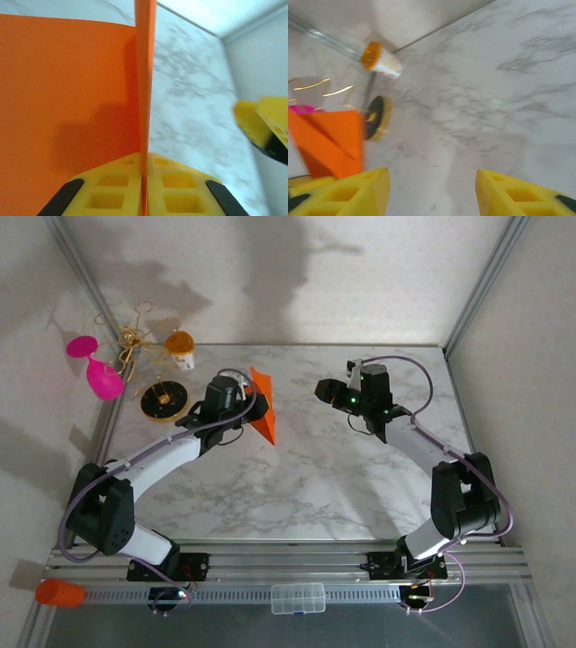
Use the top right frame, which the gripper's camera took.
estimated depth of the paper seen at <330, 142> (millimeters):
199
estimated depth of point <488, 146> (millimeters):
278
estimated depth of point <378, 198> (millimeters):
77
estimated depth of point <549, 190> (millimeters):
67
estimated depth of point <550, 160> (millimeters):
214
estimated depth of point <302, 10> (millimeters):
561
